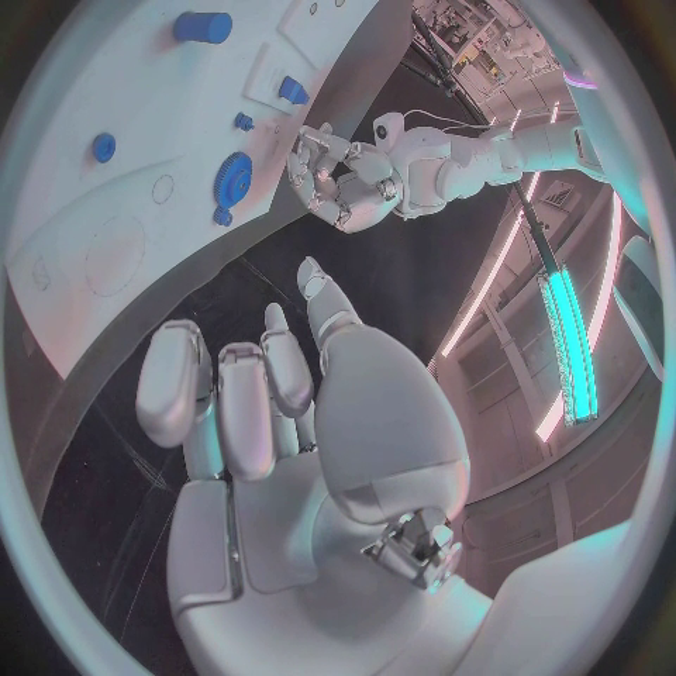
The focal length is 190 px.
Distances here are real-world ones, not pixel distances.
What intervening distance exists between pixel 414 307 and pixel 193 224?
1.040m

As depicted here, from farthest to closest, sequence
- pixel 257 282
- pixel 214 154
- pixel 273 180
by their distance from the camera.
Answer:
pixel 257 282, pixel 273 180, pixel 214 154

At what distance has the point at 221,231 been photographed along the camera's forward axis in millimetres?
242

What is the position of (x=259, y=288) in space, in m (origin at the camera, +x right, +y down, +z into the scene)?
(-0.315, -0.173, 0.792)

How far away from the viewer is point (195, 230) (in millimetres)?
183

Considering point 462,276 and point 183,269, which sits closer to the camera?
point 183,269

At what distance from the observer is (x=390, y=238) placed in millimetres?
825

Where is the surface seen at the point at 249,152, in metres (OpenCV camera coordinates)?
(-0.106, -0.192, 0.189)

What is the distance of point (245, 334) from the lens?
0.713 m

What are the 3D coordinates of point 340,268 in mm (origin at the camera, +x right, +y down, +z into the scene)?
(42, -264, 886)

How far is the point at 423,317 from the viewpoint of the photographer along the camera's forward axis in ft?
3.389

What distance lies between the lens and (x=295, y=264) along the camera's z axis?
0.853 meters

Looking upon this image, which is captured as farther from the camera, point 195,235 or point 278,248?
point 278,248

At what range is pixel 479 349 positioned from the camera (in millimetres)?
2391

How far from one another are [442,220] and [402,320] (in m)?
0.489

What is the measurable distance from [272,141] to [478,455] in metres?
2.755

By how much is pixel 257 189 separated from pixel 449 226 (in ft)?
3.037

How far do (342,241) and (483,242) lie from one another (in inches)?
31.85

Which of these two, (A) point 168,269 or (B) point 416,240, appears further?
(B) point 416,240

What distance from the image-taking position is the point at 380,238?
825 millimetres

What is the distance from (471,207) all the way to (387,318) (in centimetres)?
67.3

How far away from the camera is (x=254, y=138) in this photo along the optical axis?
177 mm

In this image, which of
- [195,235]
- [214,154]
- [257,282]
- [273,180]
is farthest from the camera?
[257,282]
